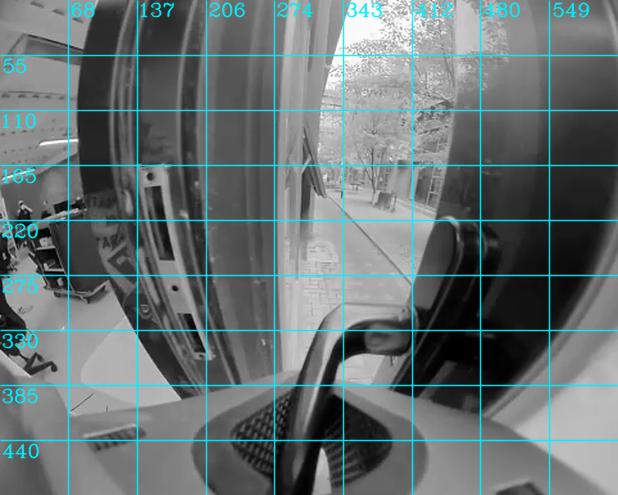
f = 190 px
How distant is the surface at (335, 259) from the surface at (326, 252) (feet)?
0.9
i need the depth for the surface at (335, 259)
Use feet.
9.7
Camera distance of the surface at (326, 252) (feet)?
10.5
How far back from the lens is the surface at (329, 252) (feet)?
10.5
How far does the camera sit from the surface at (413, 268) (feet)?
9.3
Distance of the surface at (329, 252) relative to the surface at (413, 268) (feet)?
4.6
